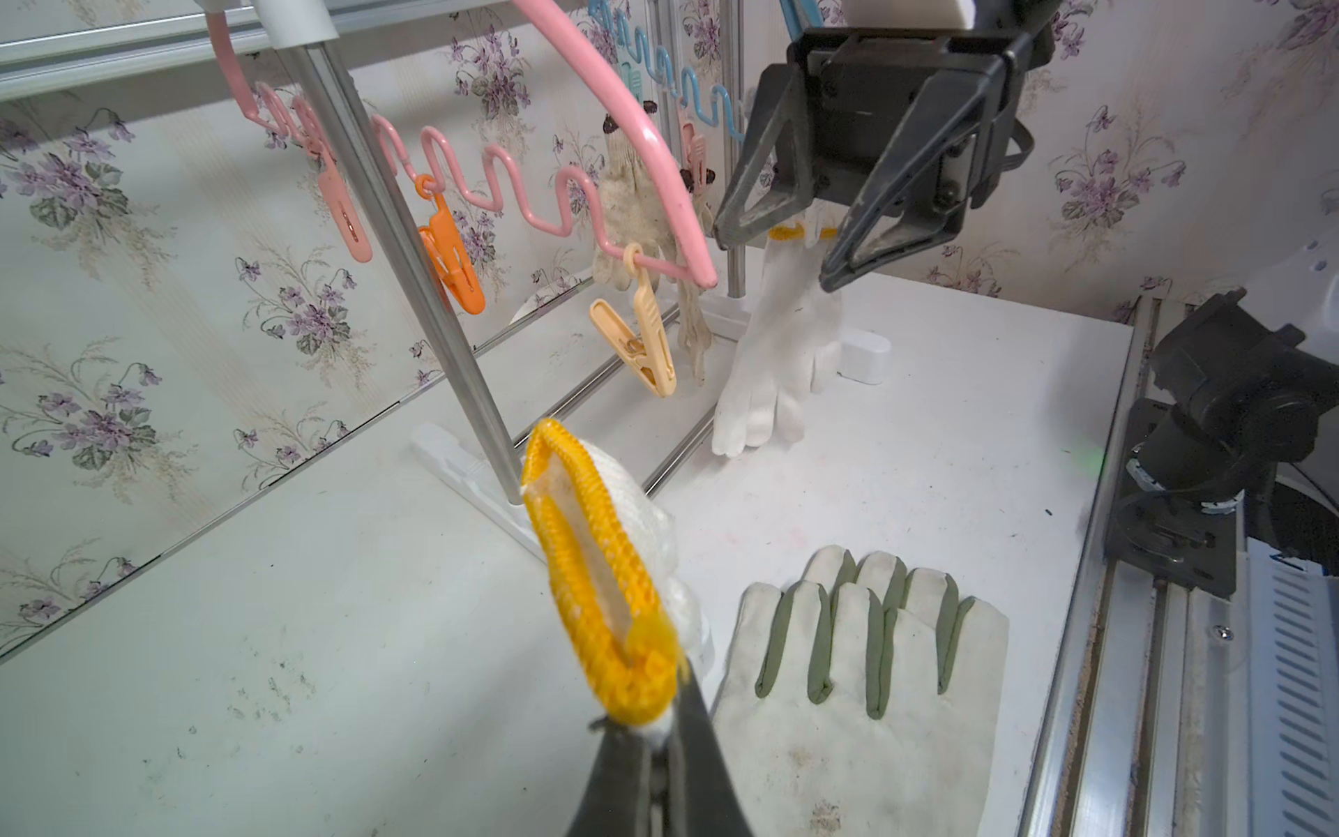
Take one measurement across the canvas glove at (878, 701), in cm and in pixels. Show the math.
True size ~ 17.4 cm
Edges: (724, 681), (996, 717)
Size in pixels = sqrt((996 - 724)**2 + (717 - 681)**2) = 274 px
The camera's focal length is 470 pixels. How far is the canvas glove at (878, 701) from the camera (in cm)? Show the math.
Depth = focal length * true size / size in pixels = 470 * 17.4 / 274 = 29.8 cm
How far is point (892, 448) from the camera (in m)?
0.473
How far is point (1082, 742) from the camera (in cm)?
29.2
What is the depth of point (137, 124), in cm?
42.7
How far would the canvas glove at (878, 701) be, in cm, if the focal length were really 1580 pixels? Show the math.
Depth = focal length * true size / size in pixels = 1580 * 17.4 / 274 = 100.3 cm
